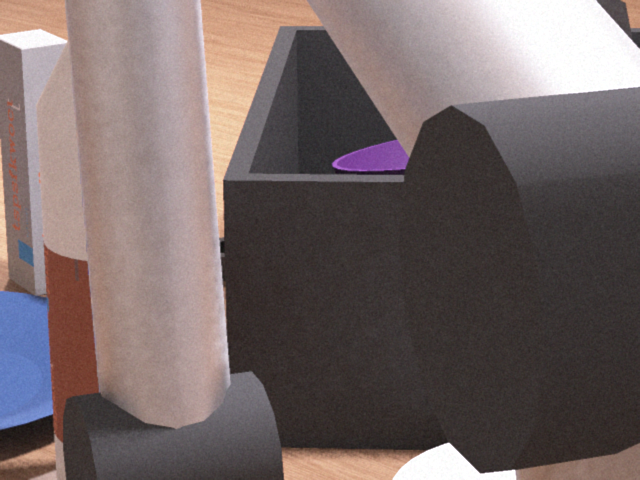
Not the pixel distance, the real one: how far is the surface at [180, 39] from the surface at [361, 108]? No need to be exact.
Answer: 66 cm
Let me know the depth of the surface at [180, 39]. No need to be exact.
Answer: 92 cm
The surface at [98, 426] is it farther from camera than the surface at [361, 108]? Reply YES or NO.
Answer: NO
Check whether the distance from the camera to the surface at [30, 91] is below 300 cm. Reply YES or NO.
Answer: YES
From the viewpoint of this shot, is the surface at [129, 319] under 60 cm away? Reply YES or NO.
Answer: NO
Tell me how far it is between the surface at [19, 422] and the surface at [129, 319]. No need to be exact.
Answer: 32 cm
Answer this for the image: the surface at [466, 73] closer to the camera than the surface at [19, 422]? Reply YES or NO.
Answer: YES
Kindly provide the distance between the surface at [466, 73] and the surface at [30, 91]. No need to be exact.
Answer: 100 cm
